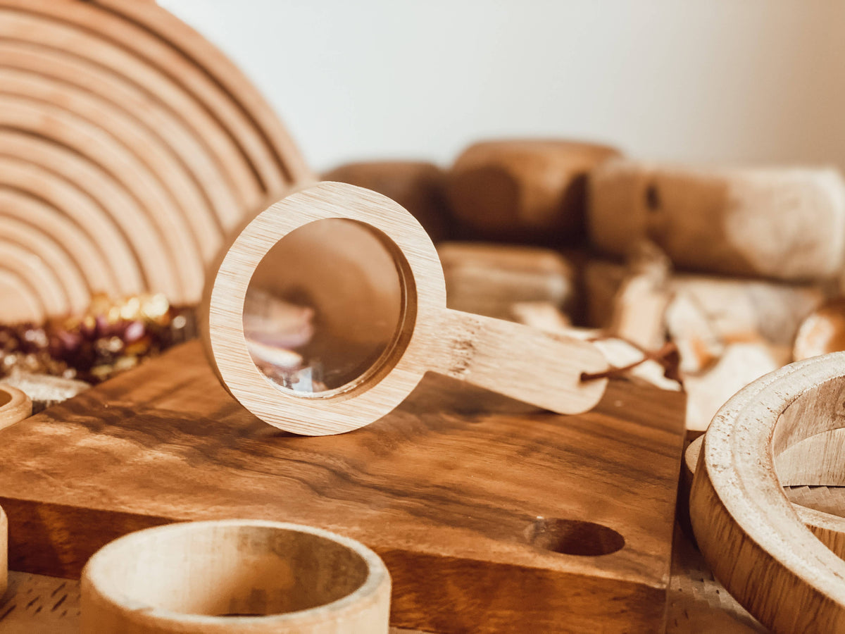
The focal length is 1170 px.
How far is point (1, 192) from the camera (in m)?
0.62
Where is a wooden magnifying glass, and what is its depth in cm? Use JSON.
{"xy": [366, 321], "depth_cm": 42.2}
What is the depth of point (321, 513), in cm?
33.0
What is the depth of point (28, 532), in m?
0.33
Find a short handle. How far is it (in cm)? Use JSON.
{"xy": [520, 361], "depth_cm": 40.2}
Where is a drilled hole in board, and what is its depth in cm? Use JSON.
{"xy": [573, 537], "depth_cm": 33.0}
